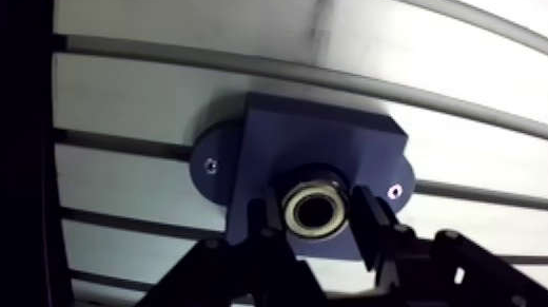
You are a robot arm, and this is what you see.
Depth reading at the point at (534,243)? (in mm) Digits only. 255
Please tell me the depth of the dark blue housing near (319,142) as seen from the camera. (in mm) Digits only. 179
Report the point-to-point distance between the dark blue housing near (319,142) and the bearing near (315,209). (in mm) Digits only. 30
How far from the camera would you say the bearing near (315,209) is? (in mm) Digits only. 183
